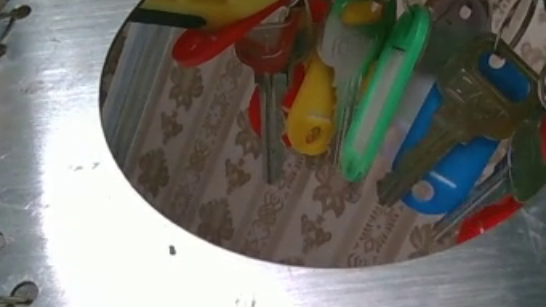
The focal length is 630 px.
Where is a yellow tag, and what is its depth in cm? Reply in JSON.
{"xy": [308, 123], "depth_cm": 16.9}
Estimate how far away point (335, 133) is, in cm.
16.9
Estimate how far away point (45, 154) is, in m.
0.102
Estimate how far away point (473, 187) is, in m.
0.156
